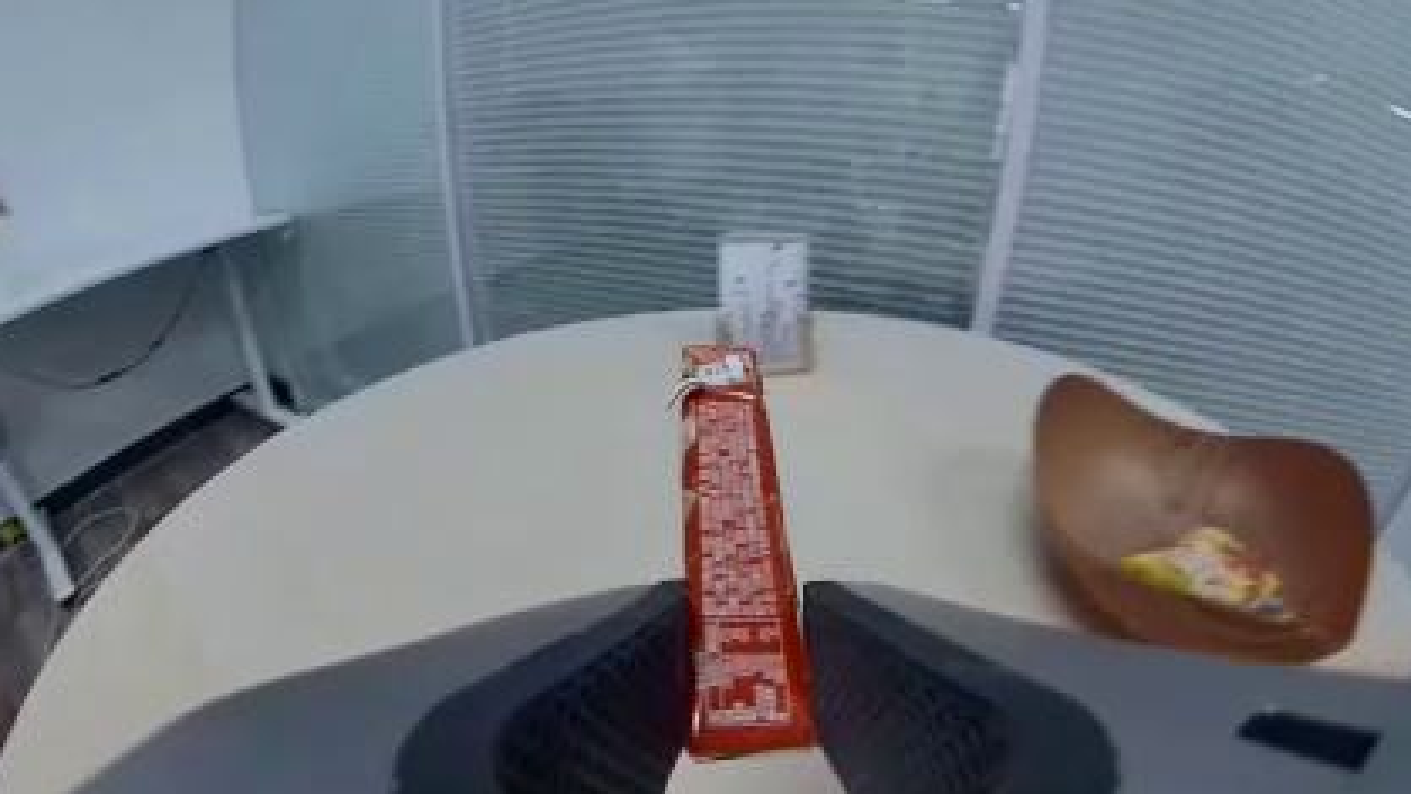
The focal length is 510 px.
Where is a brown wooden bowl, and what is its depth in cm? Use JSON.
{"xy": [1183, 494], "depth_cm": 30.4}
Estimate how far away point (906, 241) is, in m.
0.788
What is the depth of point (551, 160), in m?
0.924
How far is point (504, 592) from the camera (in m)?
0.258
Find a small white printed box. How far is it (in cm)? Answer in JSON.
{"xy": [767, 299], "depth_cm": 52.4}
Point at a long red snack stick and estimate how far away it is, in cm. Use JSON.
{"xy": [734, 555], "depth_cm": 11.1}
